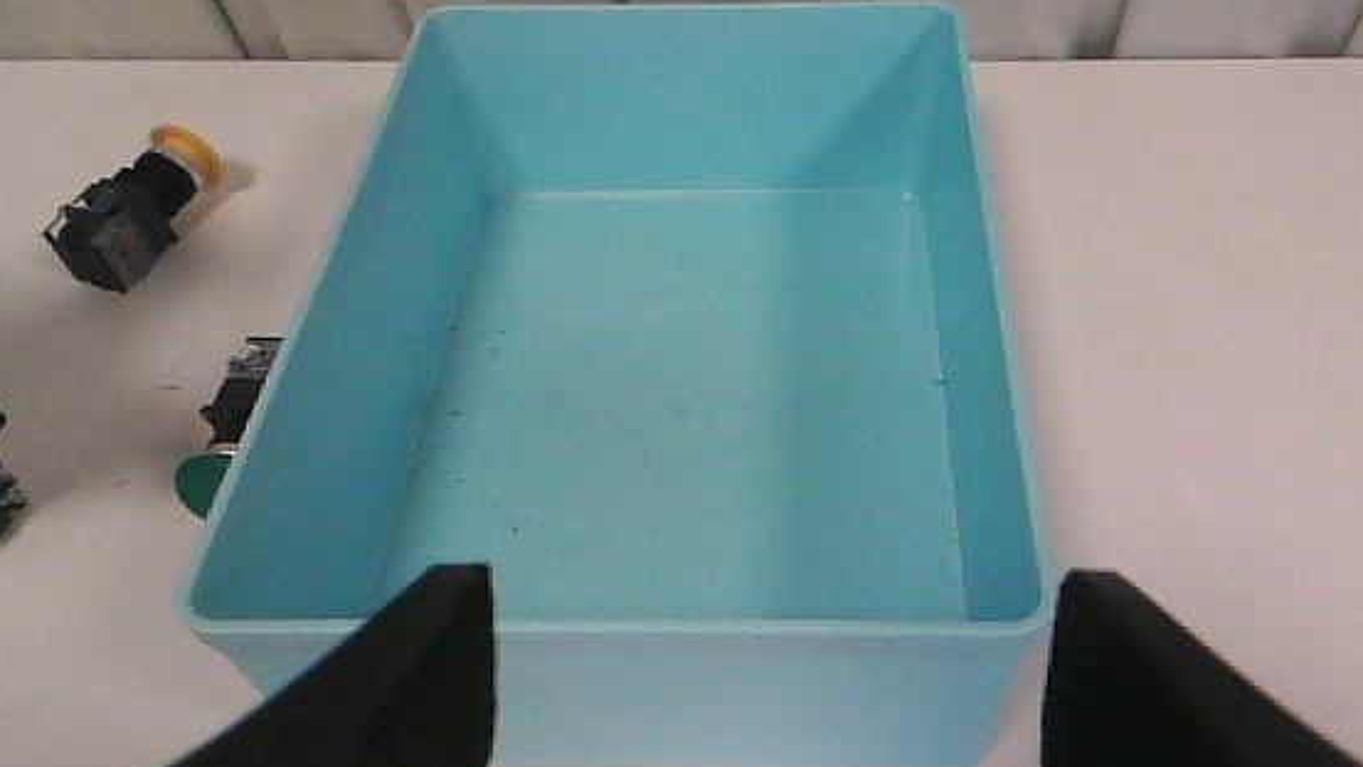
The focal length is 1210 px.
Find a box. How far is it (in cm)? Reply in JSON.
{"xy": [646, 341], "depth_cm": 53.2}
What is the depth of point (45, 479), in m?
0.491
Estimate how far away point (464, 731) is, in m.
0.104
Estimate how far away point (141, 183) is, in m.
0.563
